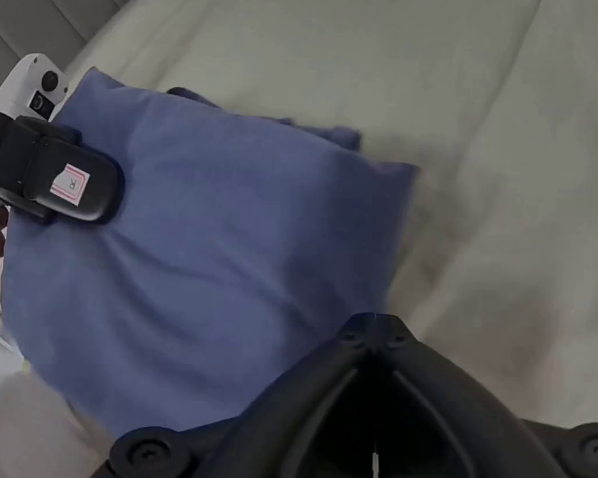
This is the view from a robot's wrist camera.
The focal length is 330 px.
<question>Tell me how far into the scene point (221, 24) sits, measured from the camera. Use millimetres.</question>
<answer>305 millimetres</answer>
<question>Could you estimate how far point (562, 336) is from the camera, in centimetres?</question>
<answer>9.7 centimetres</answer>
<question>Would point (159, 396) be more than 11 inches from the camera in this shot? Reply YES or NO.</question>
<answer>NO</answer>
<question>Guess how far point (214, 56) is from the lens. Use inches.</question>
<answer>10.8 inches</answer>
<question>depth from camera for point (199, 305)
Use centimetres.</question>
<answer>15.5 centimetres</answer>
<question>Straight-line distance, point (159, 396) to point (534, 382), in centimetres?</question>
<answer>16.7 centimetres</answer>
